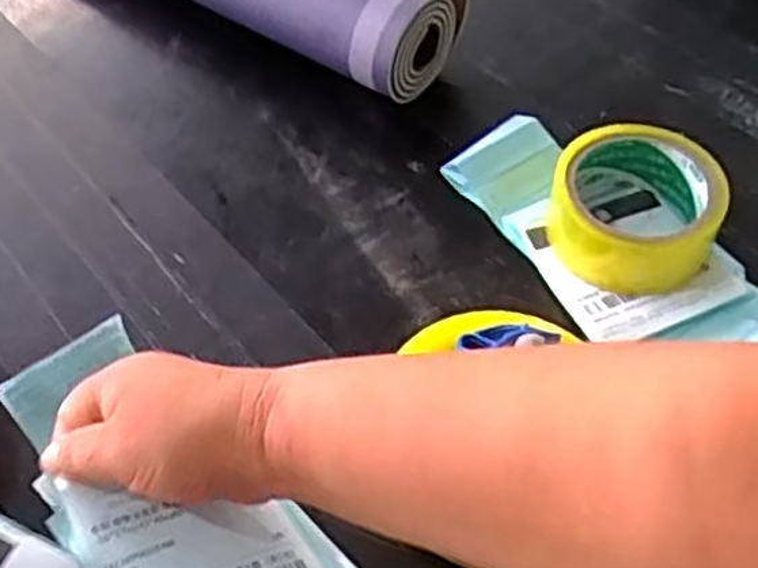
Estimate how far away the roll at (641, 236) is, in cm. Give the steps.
Edges: (546, 208), (729, 208)
Physical size ≈ 11.0 cm
Size in pixels = 729 - 546 = 183 px
Focal length ≈ 880 px
Depth = focal length * physical size / size in pixels = 880 * 11.0 / 183 = 52.9 cm
